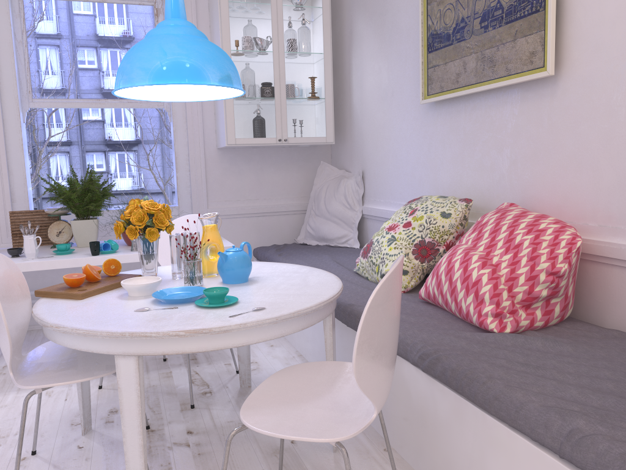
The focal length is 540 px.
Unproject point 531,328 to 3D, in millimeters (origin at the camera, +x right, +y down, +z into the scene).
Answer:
(758, 323, 1880)

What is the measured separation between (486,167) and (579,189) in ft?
1.88

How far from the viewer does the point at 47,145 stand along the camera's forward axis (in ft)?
22.2

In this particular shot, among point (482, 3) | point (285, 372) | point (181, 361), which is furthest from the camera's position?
point (181, 361)

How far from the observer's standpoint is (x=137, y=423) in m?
1.62

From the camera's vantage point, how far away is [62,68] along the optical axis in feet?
12.8

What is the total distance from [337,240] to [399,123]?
1016 millimetres

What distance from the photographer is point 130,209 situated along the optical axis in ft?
7.30

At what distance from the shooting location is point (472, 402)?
1.57 m

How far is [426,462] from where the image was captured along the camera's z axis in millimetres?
1841

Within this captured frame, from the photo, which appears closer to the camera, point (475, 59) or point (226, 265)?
point (226, 265)

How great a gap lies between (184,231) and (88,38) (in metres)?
1.95

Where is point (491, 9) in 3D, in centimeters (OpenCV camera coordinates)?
(78, -99, 238)

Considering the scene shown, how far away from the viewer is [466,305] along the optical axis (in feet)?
6.44

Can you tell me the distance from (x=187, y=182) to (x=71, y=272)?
3.49 feet

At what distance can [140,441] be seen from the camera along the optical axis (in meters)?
1.62

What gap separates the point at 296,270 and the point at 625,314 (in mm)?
1267

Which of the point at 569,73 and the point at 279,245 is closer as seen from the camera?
the point at 569,73

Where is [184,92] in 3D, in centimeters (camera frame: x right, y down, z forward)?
(-62, -69, 263)

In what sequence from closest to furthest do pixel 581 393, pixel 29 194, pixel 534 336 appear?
1. pixel 581 393
2. pixel 534 336
3. pixel 29 194

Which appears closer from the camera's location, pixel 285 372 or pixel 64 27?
pixel 285 372

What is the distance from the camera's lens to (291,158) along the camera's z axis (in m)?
4.38

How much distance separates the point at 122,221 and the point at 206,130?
81.6 inches
